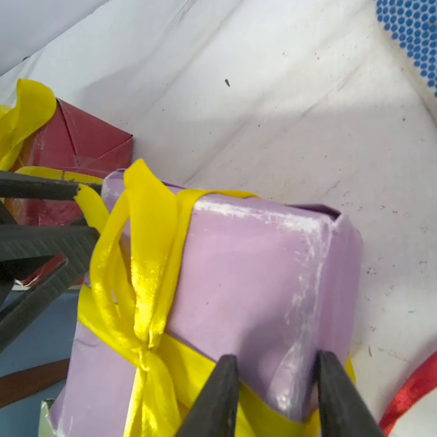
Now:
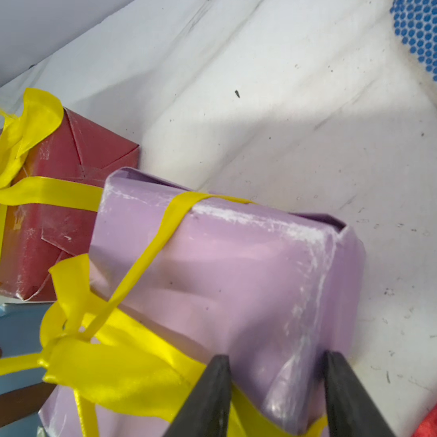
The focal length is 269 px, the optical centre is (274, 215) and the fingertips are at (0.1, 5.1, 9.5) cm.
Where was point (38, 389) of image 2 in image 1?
[42, 371]
